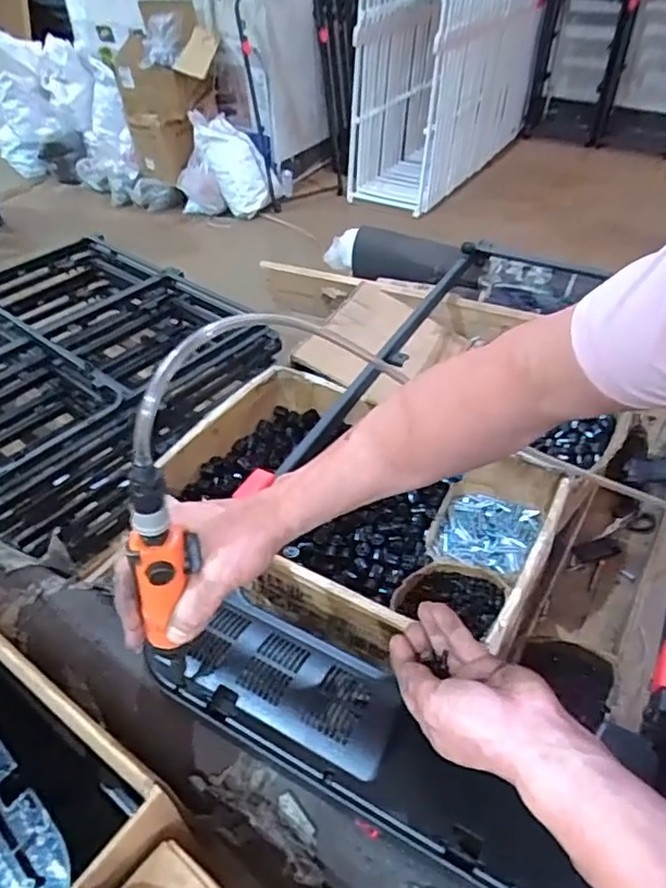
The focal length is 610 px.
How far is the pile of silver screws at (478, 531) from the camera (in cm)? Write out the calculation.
Edges: (439, 522), (533, 545)
True size ≈ 14.2 cm
Size in pixels = √((533 − 439)² + (545 − 522)²) = 97 px
Distance from the camera = focal length × true size ÷ size in pixels = 610 × 14.2 ÷ 97 = 89.3 cm
